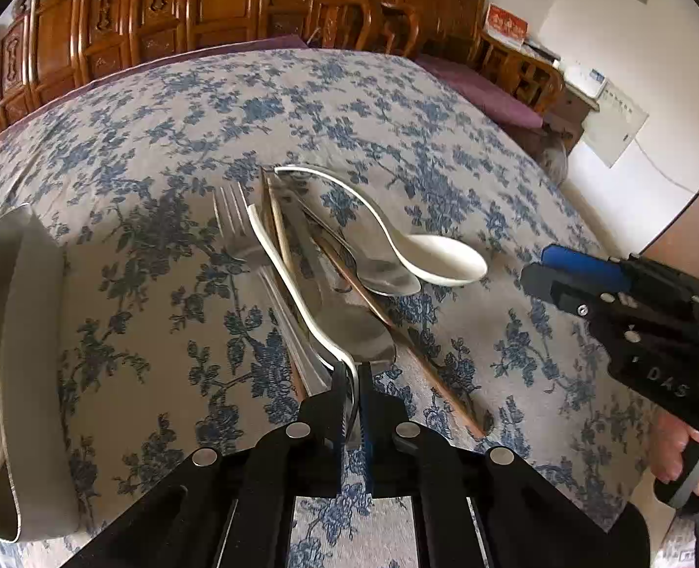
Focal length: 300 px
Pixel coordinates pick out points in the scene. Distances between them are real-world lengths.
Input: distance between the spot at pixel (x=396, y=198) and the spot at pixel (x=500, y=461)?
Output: 0.21 m
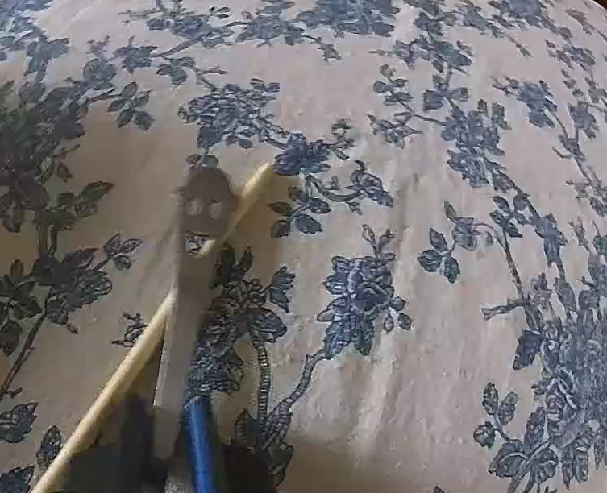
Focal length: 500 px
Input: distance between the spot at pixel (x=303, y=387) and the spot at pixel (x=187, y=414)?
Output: 0.03 m
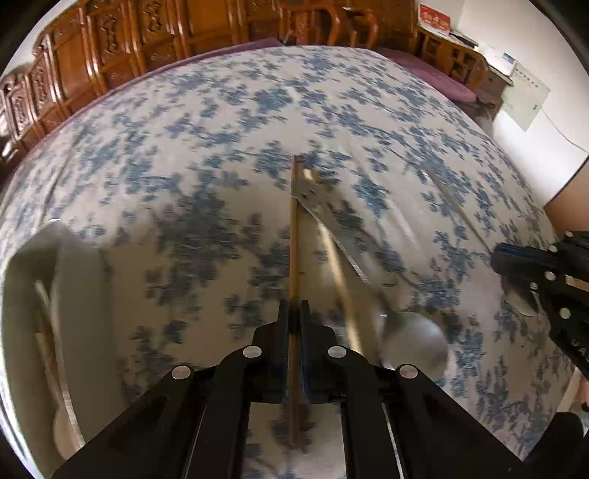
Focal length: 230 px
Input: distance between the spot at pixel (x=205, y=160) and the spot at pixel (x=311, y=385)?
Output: 0.19 m
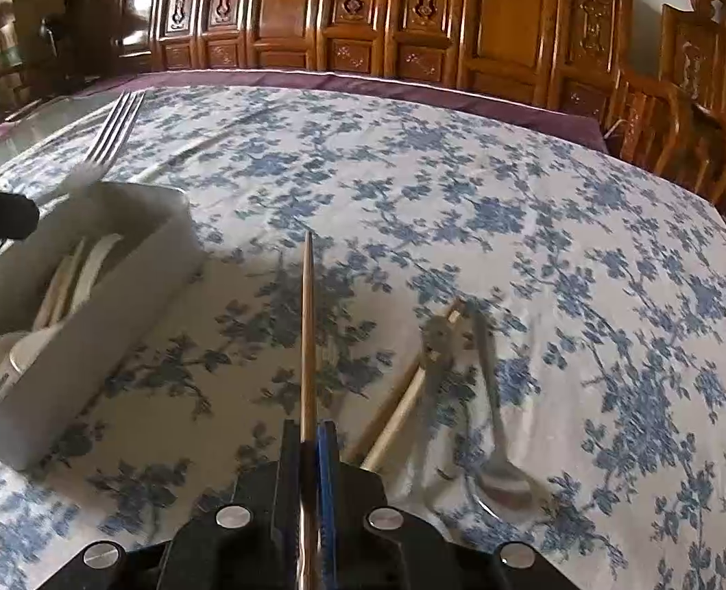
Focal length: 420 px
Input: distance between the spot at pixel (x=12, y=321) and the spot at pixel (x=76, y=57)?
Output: 1.81 m
